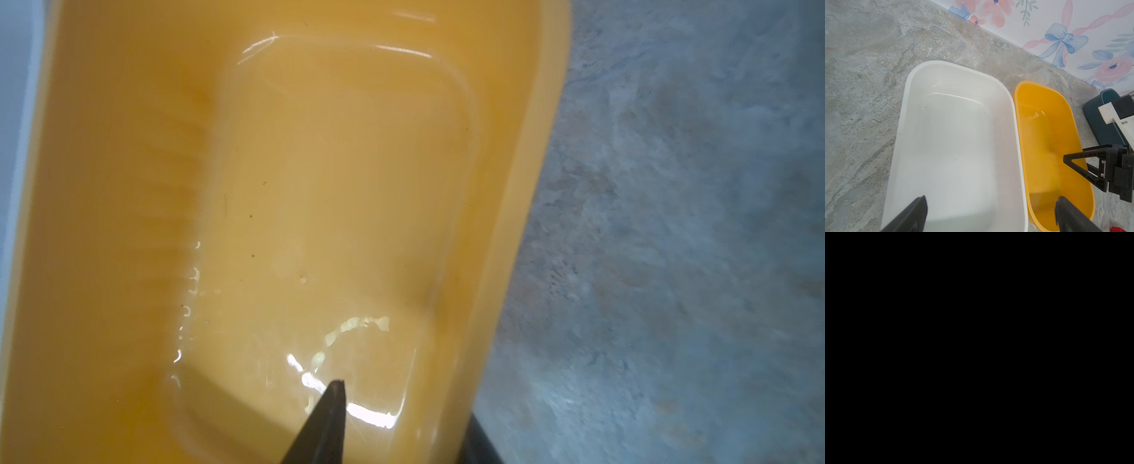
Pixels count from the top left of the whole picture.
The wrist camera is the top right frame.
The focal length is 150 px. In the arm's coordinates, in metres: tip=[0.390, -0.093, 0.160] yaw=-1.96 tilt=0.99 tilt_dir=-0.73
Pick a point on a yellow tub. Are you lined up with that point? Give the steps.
Yellow tub: pixel (1045, 133)
Going straight down, the gripper lands at: (943, 200)
Offset right in the image ≈ 0.229 m
Offset up in the image ≈ 0.130 m
Image right, in the arm's axes = (cos(yaw), sin(yaw)) = (cos(-1.96), sin(-1.96)) = (-0.379, -0.925)
Image up, in the arm's axes = (-sin(yaw), cos(yaw)) = (0.925, -0.379)
Move = offset right · image right + offset up · image up = 0.229 · (-0.379, -0.925) + 0.130 · (0.925, -0.379) = (0.033, -0.261) m
Goal = tip + move = (0.390, -0.093) + (0.033, -0.261) = (0.423, -0.354) m
Distance to move = √(0.033² + (-0.261)²) = 0.263 m
Lined up (within 0.02 m)? 0.263 ≥ 0.02, so no
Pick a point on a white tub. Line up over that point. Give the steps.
White tub: pixel (957, 144)
Going straight down, the gripper lands at: (943, 200)
Offset right in the image ≈ 0.013 m
Offset up in the image ≈ 0.077 m
Image right, in the arm's axes = (cos(yaw), sin(yaw)) = (cos(-1.96), sin(-1.96)) = (-0.379, -0.925)
Image up, in the arm's axes = (-sin(yaw), cos(yaw)) = (0.925, -0.379)
Move = offset right · image right + offset up · image up = 0.013 · (-0.379, -0.925) + 0.077 · (0.925, -0.379) = (0.066, -0.041) m
Goal = tip + move = (0.390, -0.093) + (0.066, -0.041) = (0.456, -0.134) m
Distance to move = √(0.066² + (-0.041)²) = 0.078 m
Lined up already (within 0.02 m)? 0.078 ≥ 0.02, so no
